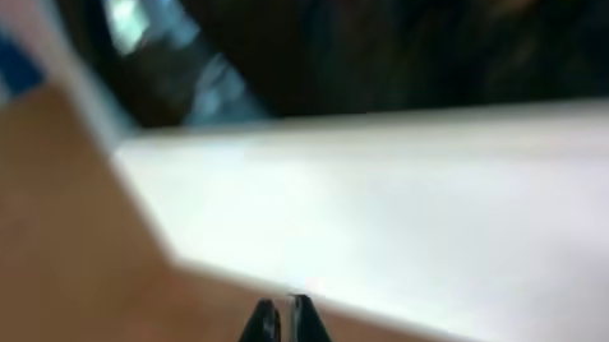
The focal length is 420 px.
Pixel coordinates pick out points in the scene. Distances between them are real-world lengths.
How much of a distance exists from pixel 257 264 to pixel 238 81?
0.416 metres

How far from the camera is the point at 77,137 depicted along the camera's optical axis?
0.926 metres

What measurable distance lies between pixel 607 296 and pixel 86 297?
99.2 centimetres

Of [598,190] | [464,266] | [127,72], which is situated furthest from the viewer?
[127,72]

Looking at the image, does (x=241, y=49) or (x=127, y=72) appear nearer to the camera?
(x=241, y=49)

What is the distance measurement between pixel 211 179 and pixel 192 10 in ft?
1.010

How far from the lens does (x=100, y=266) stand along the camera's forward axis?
972 millimetres

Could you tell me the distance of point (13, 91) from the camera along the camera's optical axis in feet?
2.717

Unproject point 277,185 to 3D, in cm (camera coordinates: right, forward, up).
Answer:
(-4.6, 69.8, -2.5)

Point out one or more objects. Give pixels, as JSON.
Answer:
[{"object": "pale band", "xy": [452, 206]}]

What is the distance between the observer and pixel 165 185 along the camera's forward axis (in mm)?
938

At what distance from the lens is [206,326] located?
0.879 meters

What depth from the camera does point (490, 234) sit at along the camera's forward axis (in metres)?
0.514

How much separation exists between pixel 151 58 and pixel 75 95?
26.1 cm

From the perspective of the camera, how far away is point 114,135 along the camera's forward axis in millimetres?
971

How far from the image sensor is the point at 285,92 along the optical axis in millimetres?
672

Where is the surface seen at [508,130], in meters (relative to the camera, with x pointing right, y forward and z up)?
(0.202, 0.422, 0.040)

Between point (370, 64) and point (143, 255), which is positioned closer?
point (370, 64)
